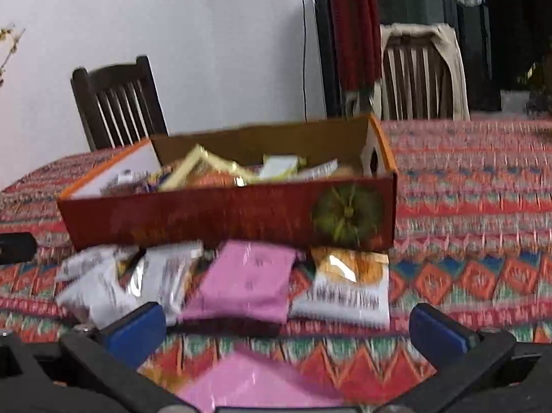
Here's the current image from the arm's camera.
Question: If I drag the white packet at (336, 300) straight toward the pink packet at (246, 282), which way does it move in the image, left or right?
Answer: left

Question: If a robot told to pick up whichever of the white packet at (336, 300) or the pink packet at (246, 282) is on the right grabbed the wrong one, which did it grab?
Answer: the pink packet

